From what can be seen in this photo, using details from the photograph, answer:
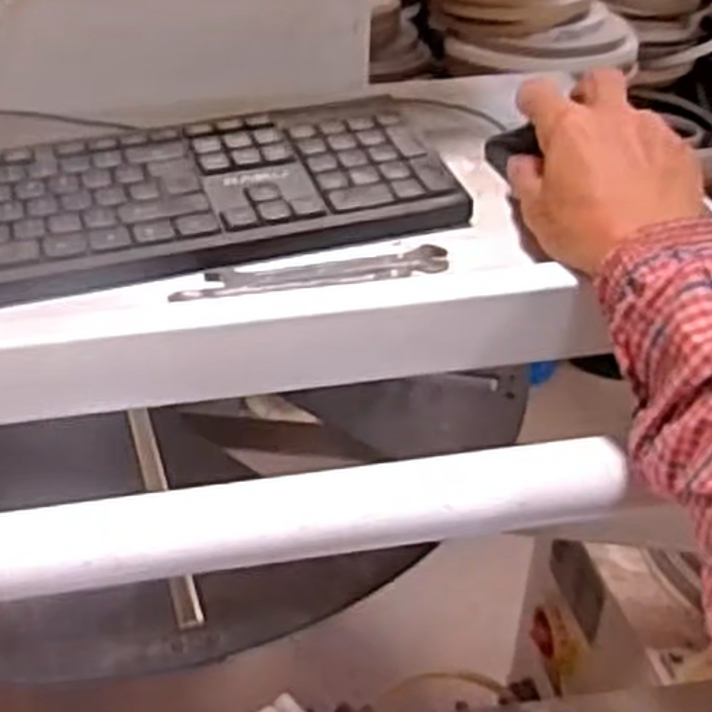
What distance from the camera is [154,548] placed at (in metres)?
0.434

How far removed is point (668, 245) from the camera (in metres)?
0.445

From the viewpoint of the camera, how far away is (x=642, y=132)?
0.509 meters

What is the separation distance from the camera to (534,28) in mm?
1725

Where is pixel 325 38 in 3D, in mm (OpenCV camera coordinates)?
(-21, -213, 658)

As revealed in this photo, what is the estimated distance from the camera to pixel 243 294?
490mm

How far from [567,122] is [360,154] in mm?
120

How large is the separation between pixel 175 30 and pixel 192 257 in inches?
8.35

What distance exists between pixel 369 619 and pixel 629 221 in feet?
3.987

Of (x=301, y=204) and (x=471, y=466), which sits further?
(x=301, y=204)

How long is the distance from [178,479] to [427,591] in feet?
2.967

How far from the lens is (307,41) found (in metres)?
0.657

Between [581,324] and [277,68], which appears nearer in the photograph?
[581,324]

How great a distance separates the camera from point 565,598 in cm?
114.3

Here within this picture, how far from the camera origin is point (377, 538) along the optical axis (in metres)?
0.455

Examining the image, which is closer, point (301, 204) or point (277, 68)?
point (301, 204)

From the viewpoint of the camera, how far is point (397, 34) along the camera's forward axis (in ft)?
5.959

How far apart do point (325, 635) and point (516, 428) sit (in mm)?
925

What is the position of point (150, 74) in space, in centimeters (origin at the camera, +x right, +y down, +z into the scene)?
(-13.9, -19.0, 65.2)

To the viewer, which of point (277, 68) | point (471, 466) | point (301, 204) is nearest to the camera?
point (471, 466)

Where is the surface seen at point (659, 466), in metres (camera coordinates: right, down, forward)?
(0.121, 0.044, 0.417)

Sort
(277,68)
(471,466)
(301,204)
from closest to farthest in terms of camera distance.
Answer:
(471,466) → (301,204) → (277,68)

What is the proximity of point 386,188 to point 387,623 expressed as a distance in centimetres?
115.0
